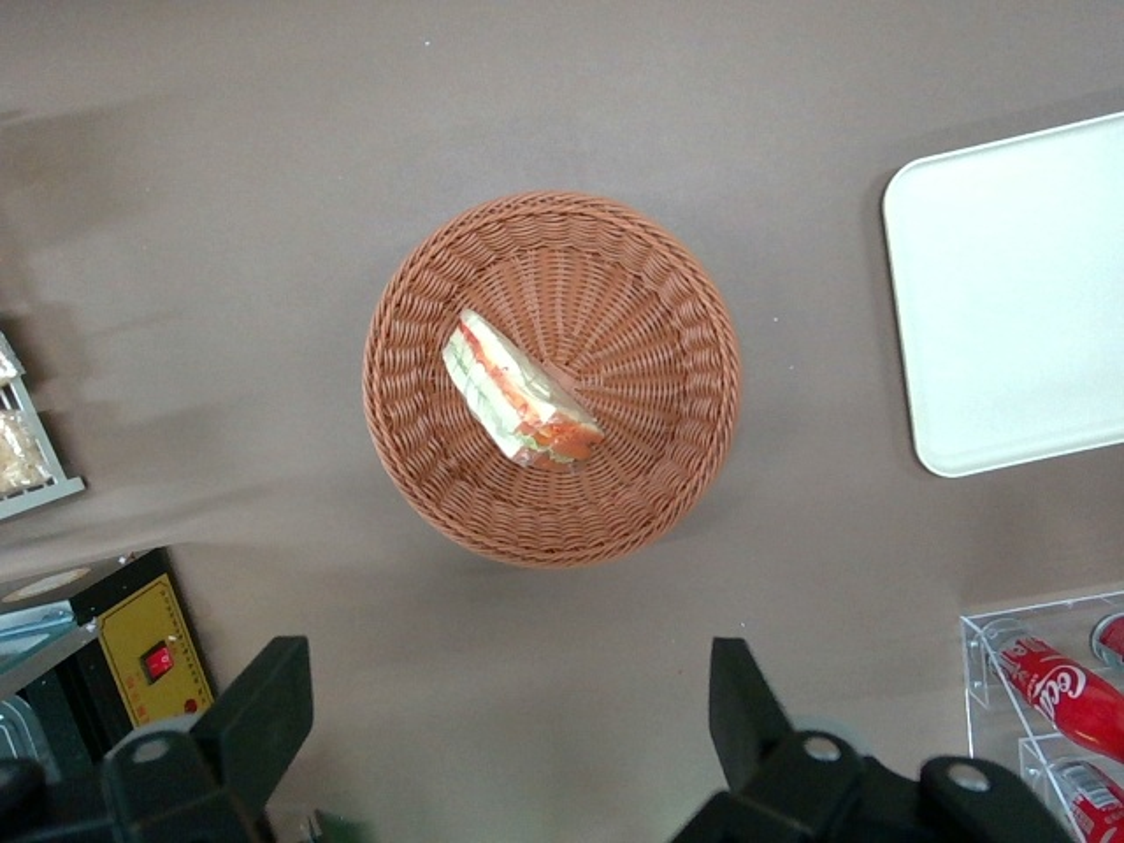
Looking at this photo, is the sandwich at (x=520, y=392) or the tray at (x=1021, y=299) farther from where the picture was taken? Reply in plain English.
the tray
Could you tell me the width of the basket at (x=652, y=318)? Reply in plain English.
roughly 291 millimeters
The basket at (x=652, y=318) and the tray at (x=1021, y=299): distance? Reply in plain English.
About 307 millimeters, straight-line.
